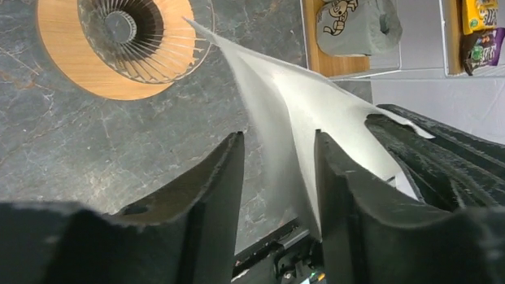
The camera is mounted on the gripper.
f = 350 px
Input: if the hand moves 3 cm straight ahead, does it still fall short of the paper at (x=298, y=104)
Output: no
